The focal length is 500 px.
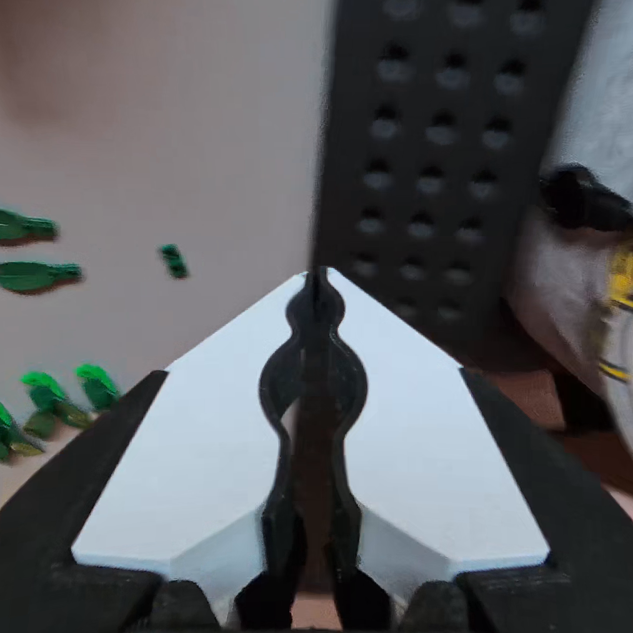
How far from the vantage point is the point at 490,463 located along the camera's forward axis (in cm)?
7.6

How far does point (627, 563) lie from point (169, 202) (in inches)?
9.00

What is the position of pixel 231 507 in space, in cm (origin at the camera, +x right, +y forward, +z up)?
(-1.2, 7.0, -2.7)

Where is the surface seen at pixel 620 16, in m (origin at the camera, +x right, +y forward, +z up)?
(0.139, 0.231, 0.137)

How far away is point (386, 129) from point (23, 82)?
0.155 meters

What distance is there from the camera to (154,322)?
0.912ft

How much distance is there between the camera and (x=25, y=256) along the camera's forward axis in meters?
0.256

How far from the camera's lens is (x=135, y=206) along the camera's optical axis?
0.802 feet

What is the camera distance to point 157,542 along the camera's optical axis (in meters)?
0.066

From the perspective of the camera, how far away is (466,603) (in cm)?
5.9

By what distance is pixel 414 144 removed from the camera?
0.695 feet

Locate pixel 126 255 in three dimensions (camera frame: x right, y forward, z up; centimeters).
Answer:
(-9.7, 25.8, 3.0)

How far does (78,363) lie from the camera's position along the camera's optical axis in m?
0.290

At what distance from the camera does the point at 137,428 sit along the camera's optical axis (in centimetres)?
8.3
